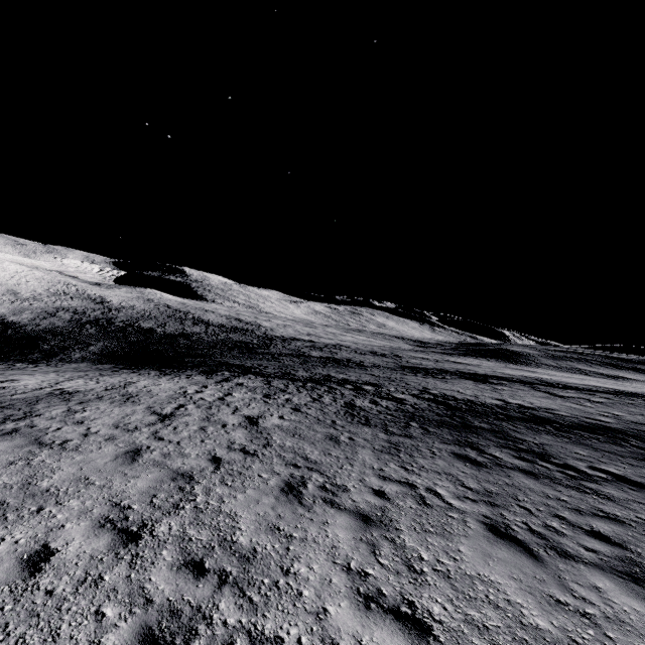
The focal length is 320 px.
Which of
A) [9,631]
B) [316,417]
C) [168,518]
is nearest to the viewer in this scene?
[9,631]

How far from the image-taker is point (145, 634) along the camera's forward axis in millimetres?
3338

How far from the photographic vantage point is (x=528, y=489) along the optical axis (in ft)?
26.2

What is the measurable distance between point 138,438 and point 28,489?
3369 millimetres

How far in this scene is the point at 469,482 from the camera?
8.23 metres

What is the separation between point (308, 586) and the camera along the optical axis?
13.9 ft

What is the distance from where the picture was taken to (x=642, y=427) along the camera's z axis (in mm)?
14562

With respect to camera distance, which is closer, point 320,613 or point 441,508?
point 320,613

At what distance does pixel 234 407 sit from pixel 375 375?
1848cm

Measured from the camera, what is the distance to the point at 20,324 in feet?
203

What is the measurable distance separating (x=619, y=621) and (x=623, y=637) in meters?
0.30

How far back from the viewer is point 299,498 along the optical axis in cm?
661

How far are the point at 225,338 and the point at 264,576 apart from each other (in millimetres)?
65365

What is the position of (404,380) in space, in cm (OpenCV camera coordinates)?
(701, 495, 2753)

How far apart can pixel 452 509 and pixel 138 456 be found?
7.37 meters

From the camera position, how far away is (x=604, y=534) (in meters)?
6.21

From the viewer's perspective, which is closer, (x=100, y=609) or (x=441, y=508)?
(x=100, y=609)

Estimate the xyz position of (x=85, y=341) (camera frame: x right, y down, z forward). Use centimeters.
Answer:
(-4064, 319, 5522)

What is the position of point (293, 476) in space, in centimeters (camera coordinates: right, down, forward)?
(-68, 366, 768)

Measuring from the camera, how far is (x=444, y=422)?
14094mm

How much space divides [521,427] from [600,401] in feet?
37.2

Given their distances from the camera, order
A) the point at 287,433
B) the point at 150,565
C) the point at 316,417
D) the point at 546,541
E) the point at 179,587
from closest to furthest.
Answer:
the point at 179,587, the point at 150,565, the point at 546,541, the point at 287,433, the point at 316,417

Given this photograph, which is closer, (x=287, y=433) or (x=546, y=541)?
(x=546, y=541)
